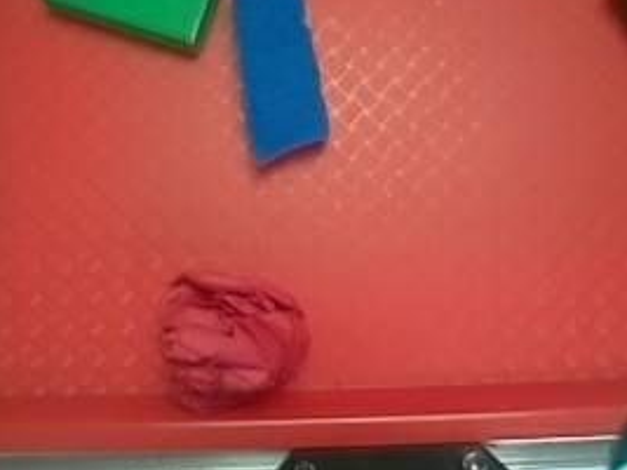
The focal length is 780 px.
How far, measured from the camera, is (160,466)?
0.284 m

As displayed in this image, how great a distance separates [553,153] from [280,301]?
0.118 metres

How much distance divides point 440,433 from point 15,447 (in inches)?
5.92

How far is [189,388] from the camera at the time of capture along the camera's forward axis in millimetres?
265

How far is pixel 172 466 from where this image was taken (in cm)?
28.4

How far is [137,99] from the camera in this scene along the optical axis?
29.2cm

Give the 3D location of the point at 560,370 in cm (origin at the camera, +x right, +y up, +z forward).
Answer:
(9.2, -5.1, 28.8)

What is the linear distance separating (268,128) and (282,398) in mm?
97

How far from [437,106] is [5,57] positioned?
16.5 cm

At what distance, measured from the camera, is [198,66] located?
293 millimetres

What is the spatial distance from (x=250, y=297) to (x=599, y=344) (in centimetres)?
13.3

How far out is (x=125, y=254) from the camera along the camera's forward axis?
0.947 ft

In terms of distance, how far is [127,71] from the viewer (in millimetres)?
293

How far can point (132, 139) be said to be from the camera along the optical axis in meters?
0.291

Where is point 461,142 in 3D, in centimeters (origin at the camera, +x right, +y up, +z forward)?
(5.6, 3.5, 29.2)

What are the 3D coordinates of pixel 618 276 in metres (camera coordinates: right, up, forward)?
(0.116, -0.016, 0.290)

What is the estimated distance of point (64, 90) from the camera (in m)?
0.293

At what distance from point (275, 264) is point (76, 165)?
83 mm
